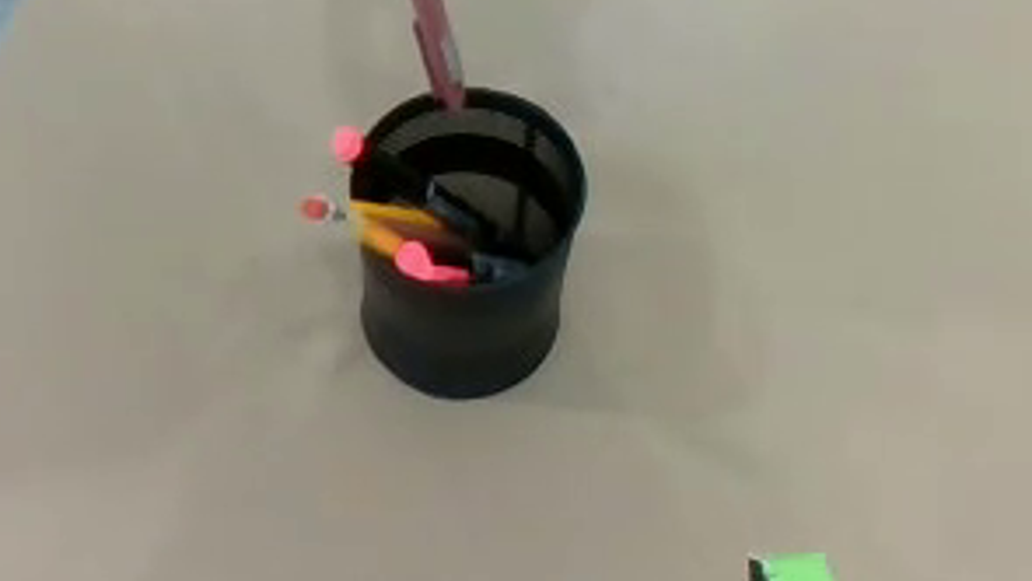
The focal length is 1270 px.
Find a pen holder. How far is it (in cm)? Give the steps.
Position in the image: (505, 176)
Opposite edges: (462, 110), (485, 393)
Size in pixels = √((485 − 462)² + (393 − 110)²) = 284 px
True size ≈ 11.2 cm
Depth = focal length × true size / size in pixels = 1270 × 11.2 / 284 = 50.1 cm
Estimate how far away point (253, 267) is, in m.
0.54
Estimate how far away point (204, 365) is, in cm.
51.7
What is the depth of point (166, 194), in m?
0.56
